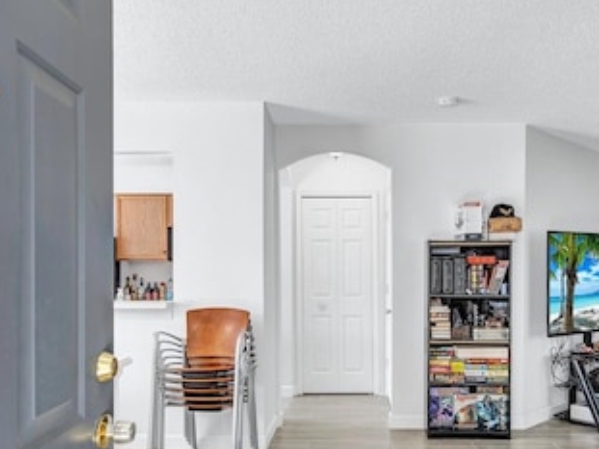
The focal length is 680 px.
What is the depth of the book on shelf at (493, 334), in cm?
531.2
